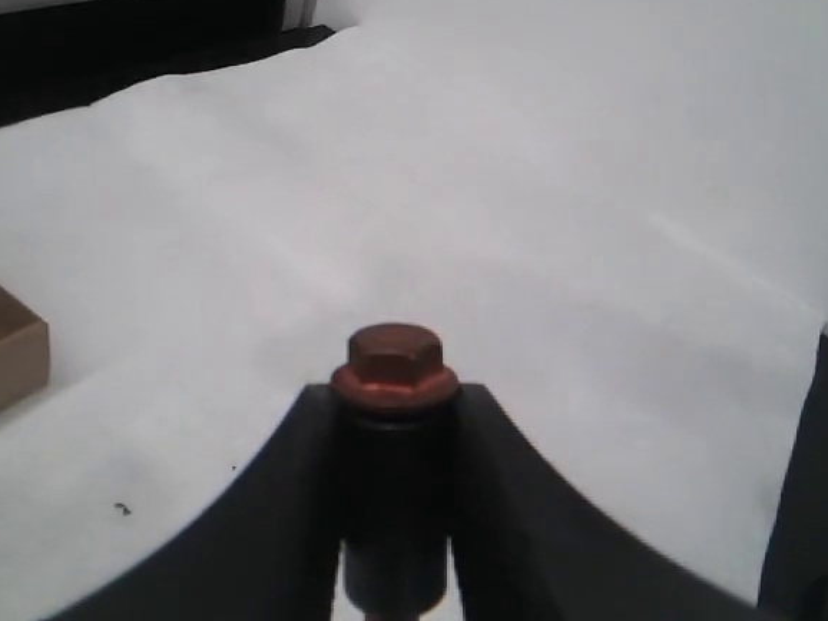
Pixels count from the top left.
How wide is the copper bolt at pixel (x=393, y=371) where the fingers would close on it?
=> 17 mm.
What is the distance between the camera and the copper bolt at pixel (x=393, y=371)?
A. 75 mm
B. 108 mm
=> B
